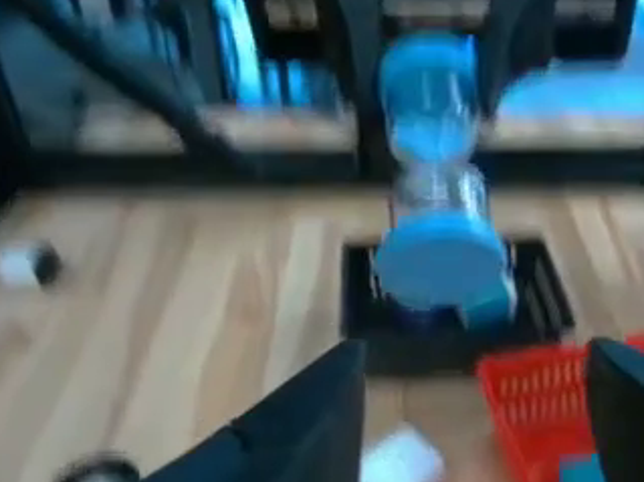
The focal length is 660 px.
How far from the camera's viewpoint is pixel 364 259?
0.504 m

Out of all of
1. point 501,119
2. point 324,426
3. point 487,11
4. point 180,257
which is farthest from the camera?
point 501,119

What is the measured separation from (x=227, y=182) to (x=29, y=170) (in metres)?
0.188

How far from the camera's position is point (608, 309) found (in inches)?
19.35

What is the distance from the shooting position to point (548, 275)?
18.21 inches

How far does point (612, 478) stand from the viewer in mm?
89

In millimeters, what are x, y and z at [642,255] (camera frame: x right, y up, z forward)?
(283, -12, 545)

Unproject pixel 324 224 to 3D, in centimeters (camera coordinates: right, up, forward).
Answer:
(0.4, 1.5, 61.8)

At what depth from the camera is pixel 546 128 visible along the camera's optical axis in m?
0.717

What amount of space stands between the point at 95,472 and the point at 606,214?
18.82 inches

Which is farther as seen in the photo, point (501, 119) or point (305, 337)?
point (501, 119)

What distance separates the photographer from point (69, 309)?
0.547 meters

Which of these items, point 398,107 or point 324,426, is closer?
point 324,426

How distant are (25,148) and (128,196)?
0.332 feet

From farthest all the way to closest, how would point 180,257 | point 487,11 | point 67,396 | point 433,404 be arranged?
point 180,257 → point 67,396 → point 433,404 → point 487,11

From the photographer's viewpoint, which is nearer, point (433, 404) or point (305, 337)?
point (433, 404)

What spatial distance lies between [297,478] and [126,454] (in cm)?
39.3

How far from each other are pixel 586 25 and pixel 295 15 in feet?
0.462

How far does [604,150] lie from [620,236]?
0.425 feet

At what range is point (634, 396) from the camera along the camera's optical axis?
0.081 metres

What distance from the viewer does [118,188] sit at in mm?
693

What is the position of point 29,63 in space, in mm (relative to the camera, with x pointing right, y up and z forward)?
(-268, 165, 667)

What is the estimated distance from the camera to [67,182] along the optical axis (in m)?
0.696
